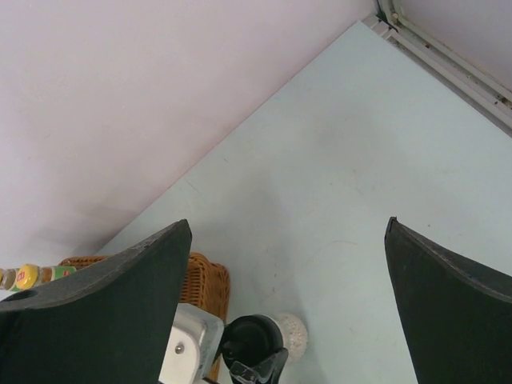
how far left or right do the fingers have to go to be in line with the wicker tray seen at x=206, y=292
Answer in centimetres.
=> left: 11.4 cm
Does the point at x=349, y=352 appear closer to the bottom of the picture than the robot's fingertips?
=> yes
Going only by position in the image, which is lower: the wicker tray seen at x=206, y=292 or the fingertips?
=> the wicker tray seen at x=206, y=292
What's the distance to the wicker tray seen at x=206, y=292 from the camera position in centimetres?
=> 47.4 cm
